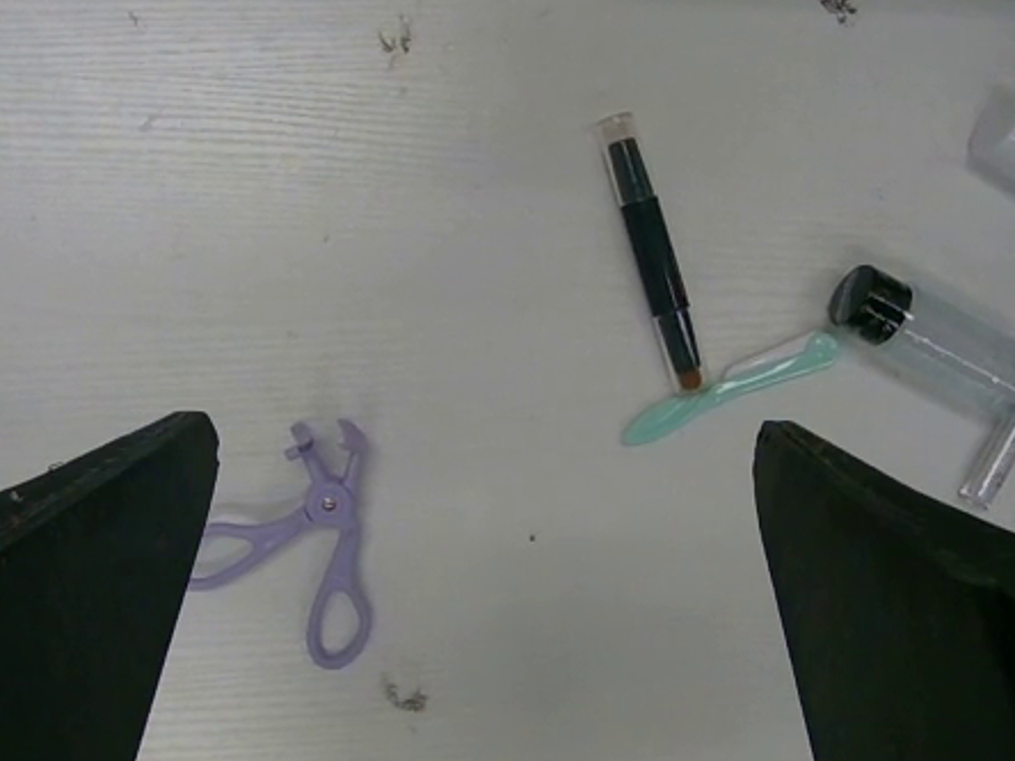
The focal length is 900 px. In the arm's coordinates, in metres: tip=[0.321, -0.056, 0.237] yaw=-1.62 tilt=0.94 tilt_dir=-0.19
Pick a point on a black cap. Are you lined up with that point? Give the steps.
Black cap: at (869, 302)
Spot straight below the gripper: (394, 397)
Error right in the image: about 0.193 m
Error up in the image: about 0.041 m
Image right, in the arm's axes = (cos(yaw), sin(yaw)) = (cos(-1.62), sin(-1.62)) = (-0.049, -0.999)
Image up, in the arm's axes = (-sin(yaw), cos(yaw)) = (0.999, -0.049)
Move = error right * image right + error up * image up = 0.193 * (-0.049, -0.999) + 0.041 * (0.999, -0.049) = (0.032, -0.195) m
Target = tip + move = (0.321, -0.056) + (0.032, -0.195) = (0.353, -0.251) m
Length of the move = sqrt(0.032^2 + (-0.195)^2) = 0.198 m
Lined up (within 0.02 m)? 0.198 >= 0.02, so no
